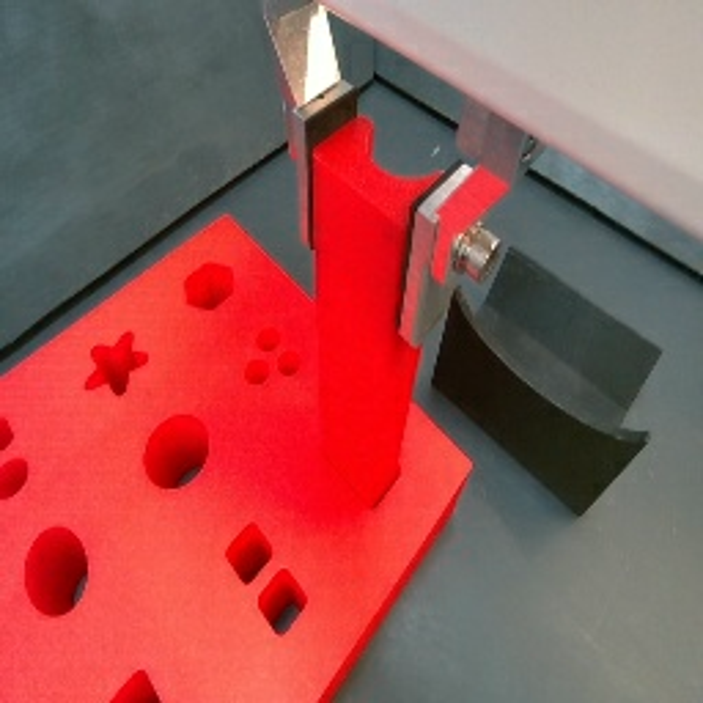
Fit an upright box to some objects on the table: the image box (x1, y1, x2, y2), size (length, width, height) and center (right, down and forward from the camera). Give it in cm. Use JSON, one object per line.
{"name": "black curved plastic part", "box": [434, 250, 662, 514], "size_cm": [11.6, 10.6, 6.4], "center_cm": [13.6, 0.2, 29.5]}

